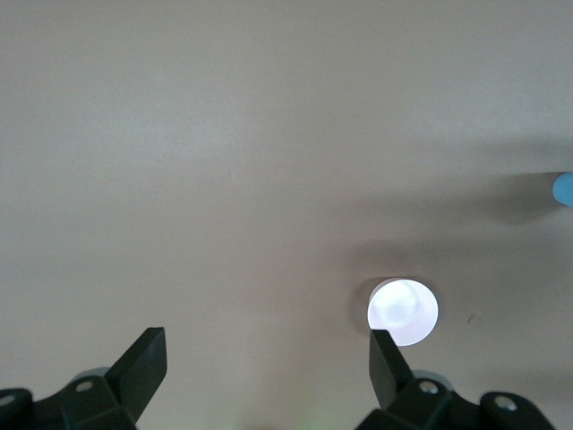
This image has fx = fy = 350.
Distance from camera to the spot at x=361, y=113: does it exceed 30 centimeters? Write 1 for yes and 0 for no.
1
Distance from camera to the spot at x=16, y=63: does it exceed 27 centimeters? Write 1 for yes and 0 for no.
1
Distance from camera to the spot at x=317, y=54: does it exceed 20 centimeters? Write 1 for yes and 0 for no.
1
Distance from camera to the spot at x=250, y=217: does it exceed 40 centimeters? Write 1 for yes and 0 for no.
1
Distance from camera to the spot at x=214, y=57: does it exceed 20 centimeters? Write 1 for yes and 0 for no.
1
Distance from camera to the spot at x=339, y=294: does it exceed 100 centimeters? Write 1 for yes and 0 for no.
0
